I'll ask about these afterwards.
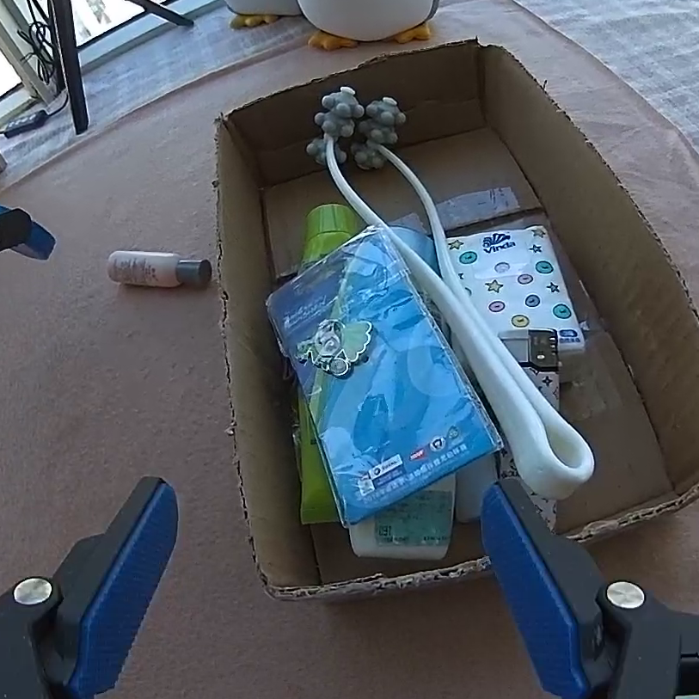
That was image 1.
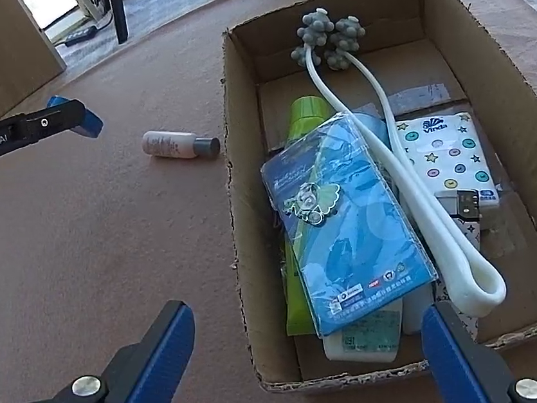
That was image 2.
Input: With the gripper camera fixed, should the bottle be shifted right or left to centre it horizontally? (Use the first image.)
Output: Right
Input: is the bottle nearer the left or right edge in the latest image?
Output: Left
